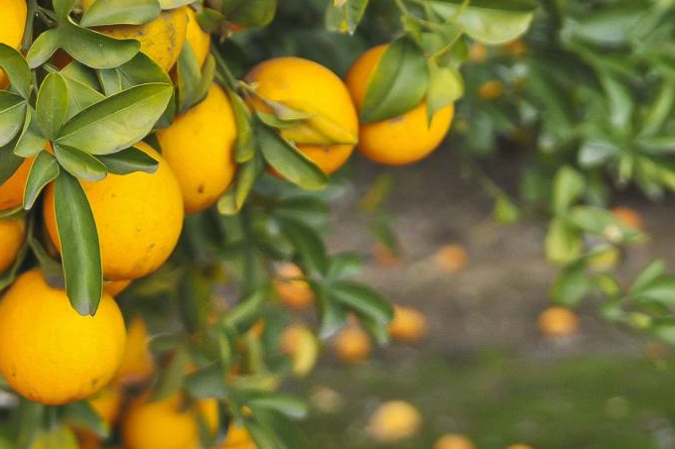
Q: The green leaf seen at (78, 245): less than 1 m from camera?
A: yes
Q: In this picture, how far from the camera is the point at (239, 114)? Measure in metres.
A: roughly 0.921 m
Q: How far do you reckon the point at (239, 114) is from the green leaf seen at (78, 245)? Measure in metres.
A: roughly 0.156 m
Q: In this picture, how far from the camera is the point at (331, 103)? Measure in metres.
A: roughly 0.958 m
Q: Could you estimate how far the point at (160, 35) is from the camera? Measure in metres.
A: roughly 0.841 m
Q: Work out how far the point at (246, 157) is from the camera's viewpoint. Measure in metres.
A: roughly 0.911 m
Q: Length of the straight line joining the point at (331, 103) and the point at (160, 35)? Measure in metres.
A: roughly 0.151 m
